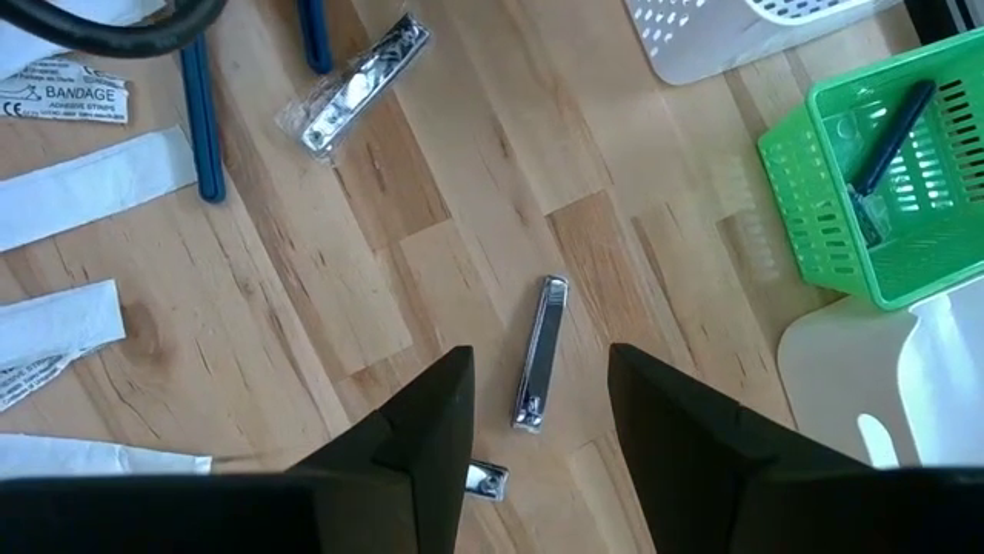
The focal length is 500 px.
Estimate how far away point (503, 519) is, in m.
0.253
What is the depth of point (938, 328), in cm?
30.2
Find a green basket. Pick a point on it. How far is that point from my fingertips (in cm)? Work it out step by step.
Where the fingertips would meet: pixel (549, 362), depth ≈ 10.9 cm
Green basket: pixel (927, 256), depth ≈ 26.8 cm
Ahead = object depth - fingertip depth = 26.8 - 10.9 = 15.9 cm
Right of the fingertips ≈ 22.1 cm
Down from the fingertips ≈ -3.0 cm
Distance = √(ahead² + right² + down²) = √(15.9² + 22.1² + (-3.0)²) = 27.4 cm
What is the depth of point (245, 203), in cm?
23.4
